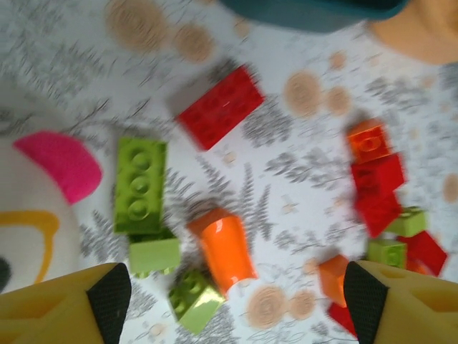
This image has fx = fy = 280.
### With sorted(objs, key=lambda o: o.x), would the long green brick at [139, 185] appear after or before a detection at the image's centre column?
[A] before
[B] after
[A] before

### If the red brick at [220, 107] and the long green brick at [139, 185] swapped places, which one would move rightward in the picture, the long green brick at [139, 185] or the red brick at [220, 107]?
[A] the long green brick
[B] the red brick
[A] the long green brick

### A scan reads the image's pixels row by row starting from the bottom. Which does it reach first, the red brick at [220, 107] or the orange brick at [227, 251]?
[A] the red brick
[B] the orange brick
[B] the orange brick

